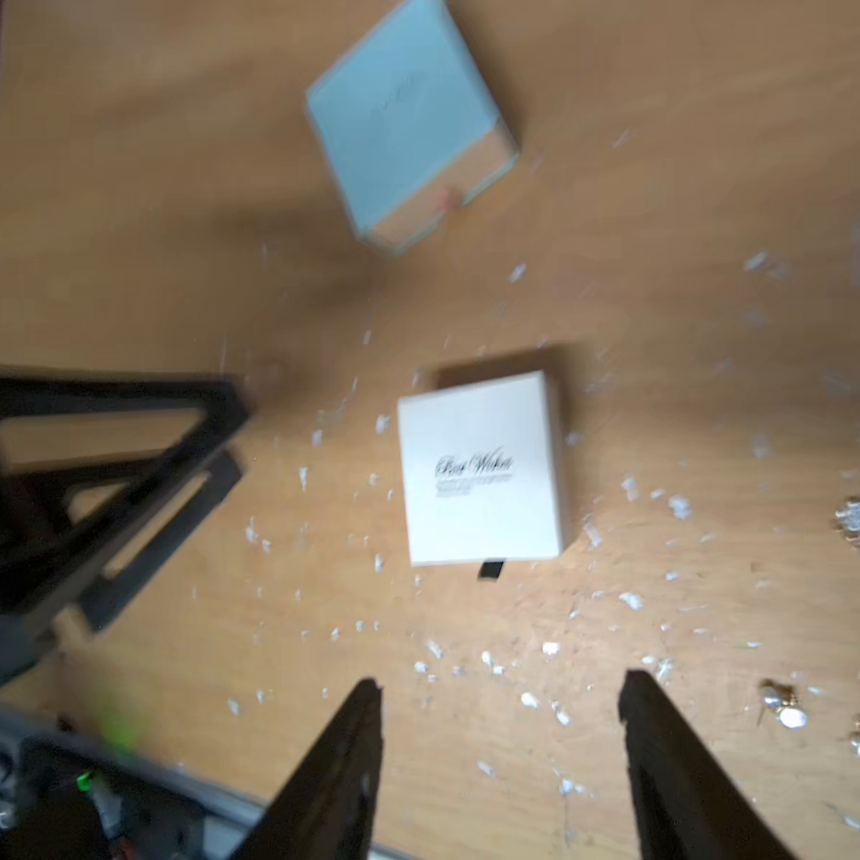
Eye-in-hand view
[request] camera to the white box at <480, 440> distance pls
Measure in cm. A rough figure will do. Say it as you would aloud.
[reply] Twenty-three centimetres.
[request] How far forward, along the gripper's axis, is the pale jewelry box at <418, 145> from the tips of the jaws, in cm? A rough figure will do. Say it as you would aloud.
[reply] Twenty-three centimetres.
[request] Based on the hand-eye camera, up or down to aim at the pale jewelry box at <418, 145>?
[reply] Up.
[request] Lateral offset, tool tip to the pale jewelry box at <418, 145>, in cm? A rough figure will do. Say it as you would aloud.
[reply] Left four centimetres.
